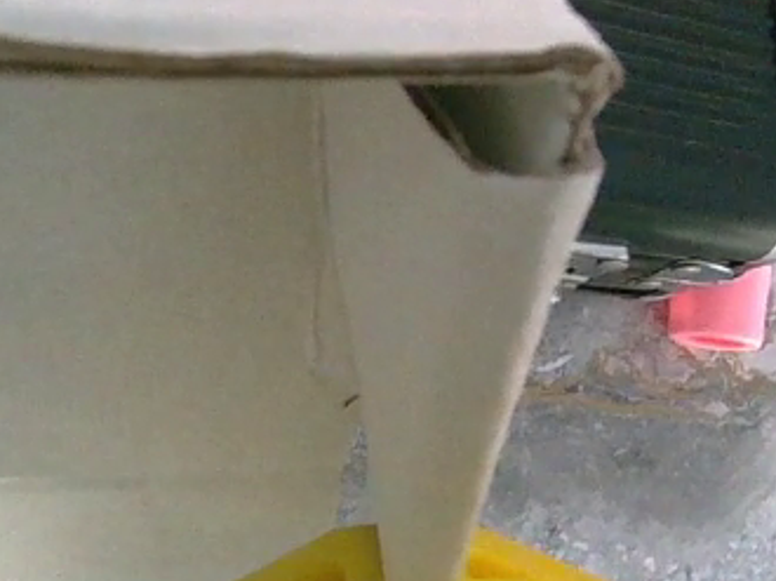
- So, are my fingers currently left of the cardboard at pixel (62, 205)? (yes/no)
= No
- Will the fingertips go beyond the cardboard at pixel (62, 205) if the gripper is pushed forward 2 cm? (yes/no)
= No
